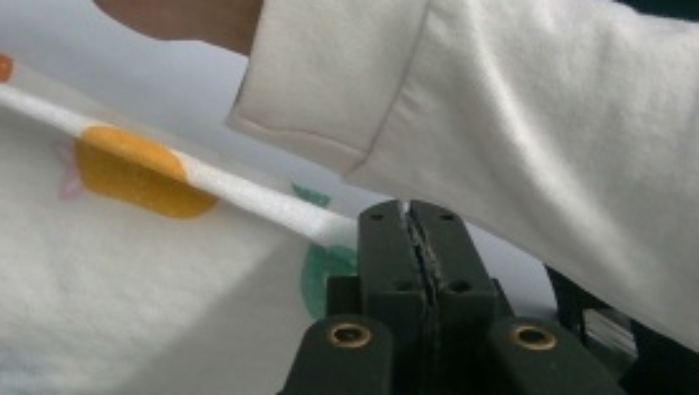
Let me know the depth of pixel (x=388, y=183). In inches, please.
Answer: 7.2 inches.
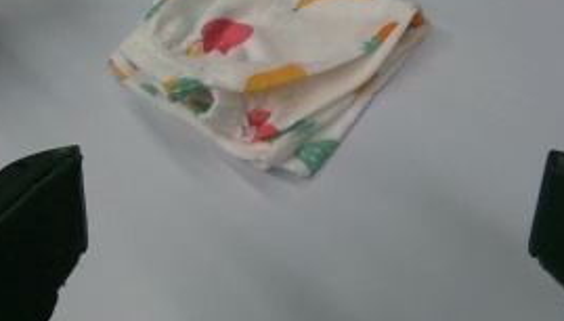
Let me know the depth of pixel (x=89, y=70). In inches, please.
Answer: 11.3 inches.
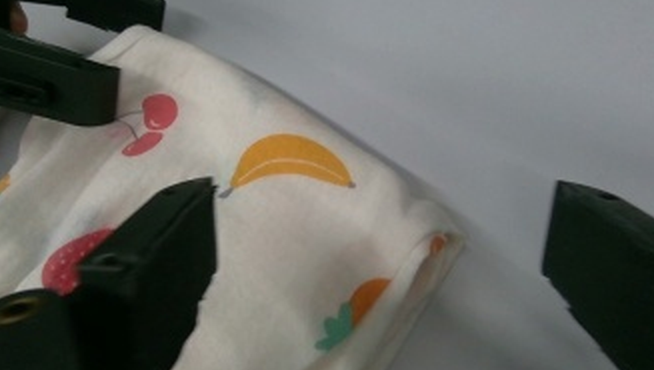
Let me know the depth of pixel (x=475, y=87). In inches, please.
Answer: 5.9 inches.
